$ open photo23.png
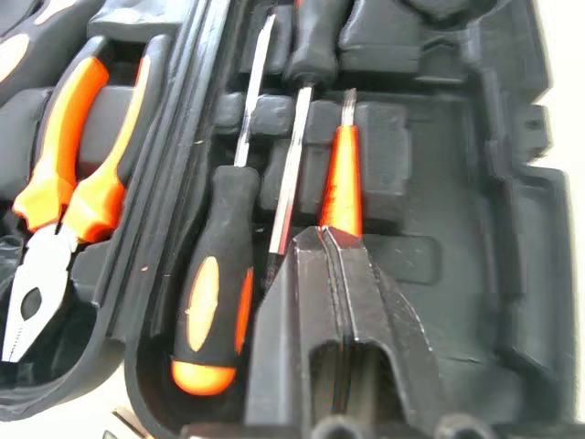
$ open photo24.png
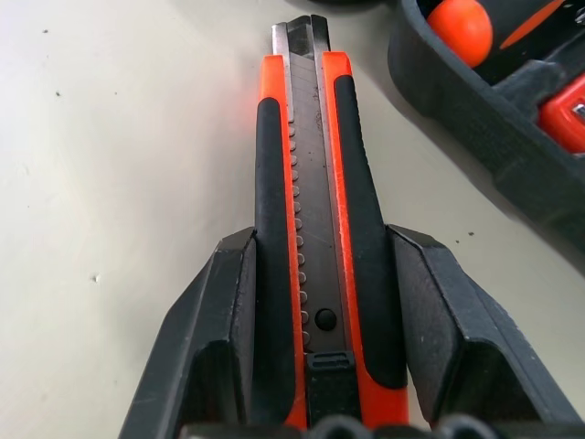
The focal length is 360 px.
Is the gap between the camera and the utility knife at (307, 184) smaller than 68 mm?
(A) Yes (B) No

B

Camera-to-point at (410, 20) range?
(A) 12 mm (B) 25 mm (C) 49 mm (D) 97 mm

D

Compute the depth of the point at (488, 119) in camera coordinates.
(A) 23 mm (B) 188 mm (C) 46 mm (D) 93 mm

D

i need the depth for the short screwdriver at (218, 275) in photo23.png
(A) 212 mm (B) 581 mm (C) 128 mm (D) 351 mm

C

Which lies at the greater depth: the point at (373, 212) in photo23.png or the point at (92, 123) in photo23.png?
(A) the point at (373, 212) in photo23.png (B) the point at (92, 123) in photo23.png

B

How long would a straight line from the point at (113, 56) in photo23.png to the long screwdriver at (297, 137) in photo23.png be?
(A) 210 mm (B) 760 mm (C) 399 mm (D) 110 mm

D

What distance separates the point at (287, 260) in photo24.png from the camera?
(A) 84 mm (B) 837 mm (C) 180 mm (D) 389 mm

A

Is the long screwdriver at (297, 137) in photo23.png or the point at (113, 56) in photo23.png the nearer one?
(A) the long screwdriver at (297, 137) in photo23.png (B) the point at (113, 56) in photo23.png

A

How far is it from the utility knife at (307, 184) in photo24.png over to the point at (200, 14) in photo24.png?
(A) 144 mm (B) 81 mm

B

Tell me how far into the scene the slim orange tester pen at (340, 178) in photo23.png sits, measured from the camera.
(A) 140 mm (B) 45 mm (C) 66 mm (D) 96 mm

A

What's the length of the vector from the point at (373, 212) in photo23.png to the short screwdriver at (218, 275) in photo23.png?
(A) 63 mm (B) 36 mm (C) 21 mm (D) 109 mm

A

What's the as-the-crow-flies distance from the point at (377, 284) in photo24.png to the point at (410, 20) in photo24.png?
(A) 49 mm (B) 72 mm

B

